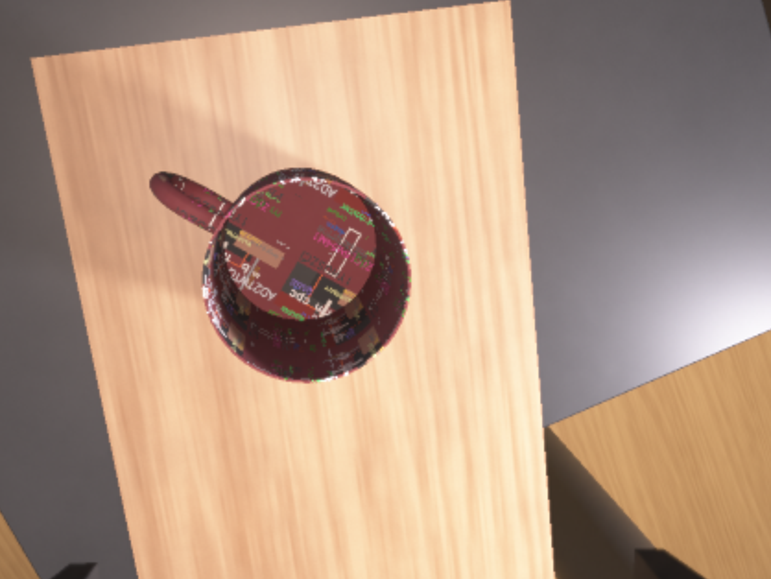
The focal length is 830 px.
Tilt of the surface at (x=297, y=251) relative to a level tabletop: 0 deg
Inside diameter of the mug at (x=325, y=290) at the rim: 0.09 m
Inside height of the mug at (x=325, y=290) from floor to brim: 0.11 m
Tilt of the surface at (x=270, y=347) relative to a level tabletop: 89 deg
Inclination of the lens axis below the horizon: 76 deg
